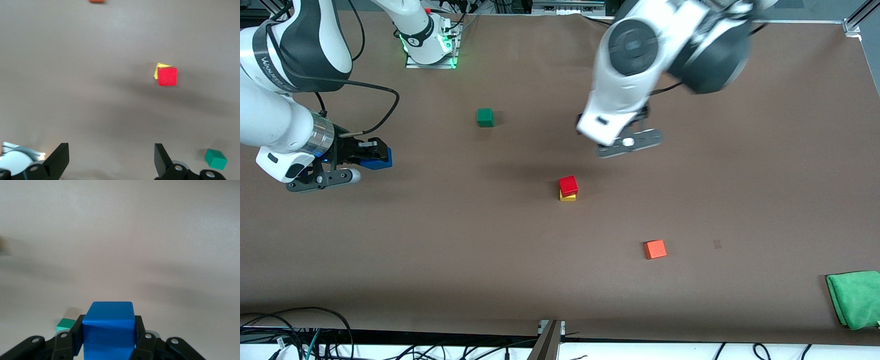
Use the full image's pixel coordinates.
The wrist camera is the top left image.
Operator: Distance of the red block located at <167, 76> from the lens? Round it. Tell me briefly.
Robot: The depth is 16 inches.
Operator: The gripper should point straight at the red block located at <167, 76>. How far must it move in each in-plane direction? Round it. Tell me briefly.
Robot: Correction is 6 inches right and 3 inches up.
